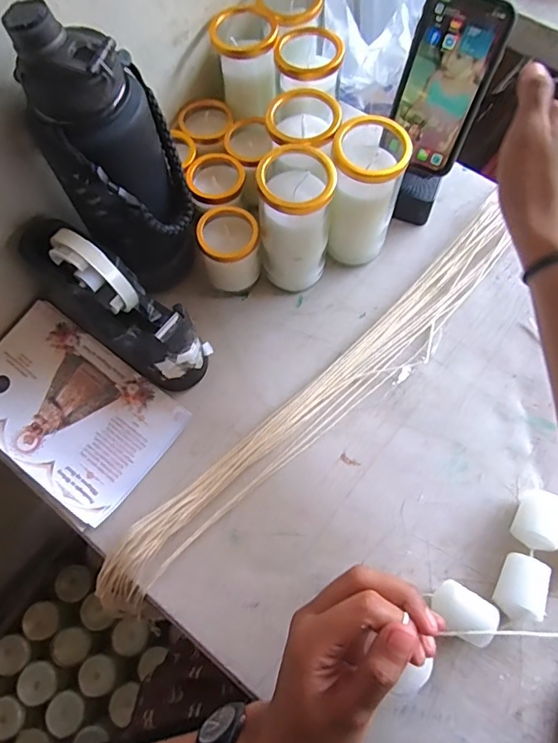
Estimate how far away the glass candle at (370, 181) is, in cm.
49.7
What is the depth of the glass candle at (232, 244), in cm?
51.5
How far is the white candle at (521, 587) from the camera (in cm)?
41.8
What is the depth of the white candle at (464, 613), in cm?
40.9
